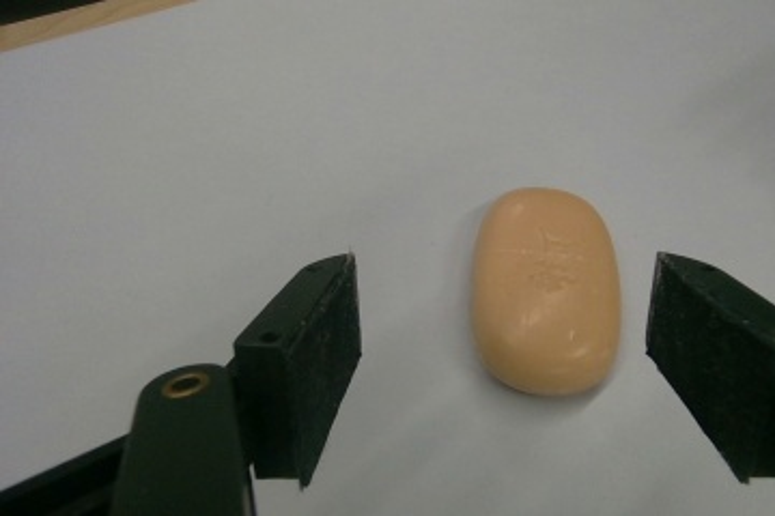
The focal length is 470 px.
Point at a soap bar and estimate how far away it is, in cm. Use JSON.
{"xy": [545, 289], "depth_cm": 17.3}
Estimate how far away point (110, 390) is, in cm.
16.6
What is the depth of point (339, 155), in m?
0.239
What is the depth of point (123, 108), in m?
0.251
